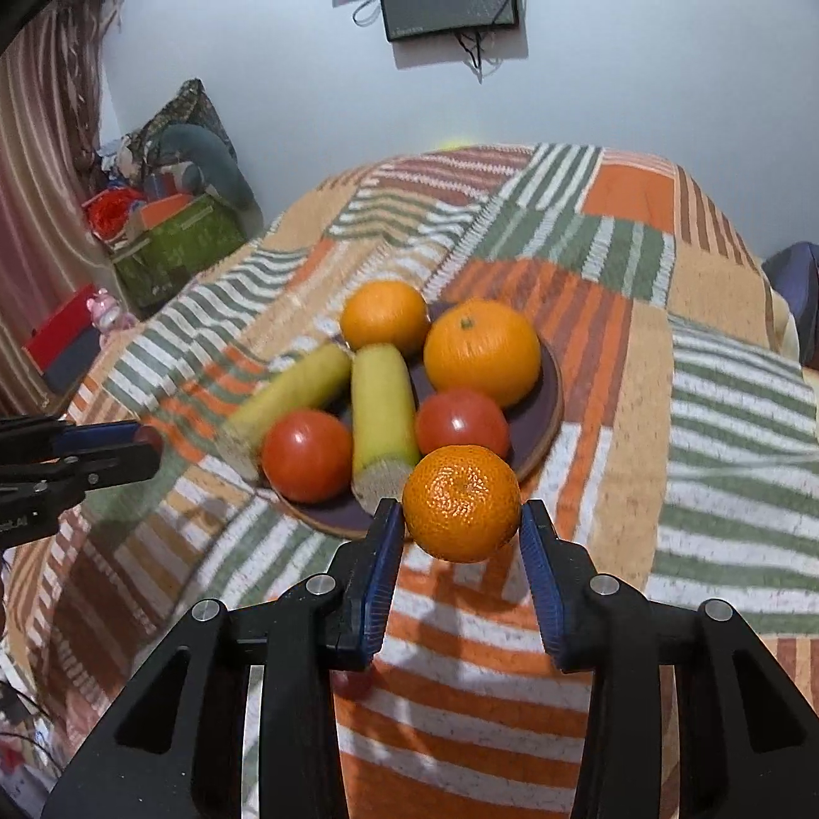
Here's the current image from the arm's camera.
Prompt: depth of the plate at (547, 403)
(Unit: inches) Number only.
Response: 8.6

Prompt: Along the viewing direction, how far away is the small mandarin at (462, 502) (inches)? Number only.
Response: 4.3

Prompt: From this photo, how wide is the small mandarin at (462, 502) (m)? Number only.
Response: 0.036

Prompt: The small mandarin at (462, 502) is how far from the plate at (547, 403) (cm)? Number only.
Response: 12.3

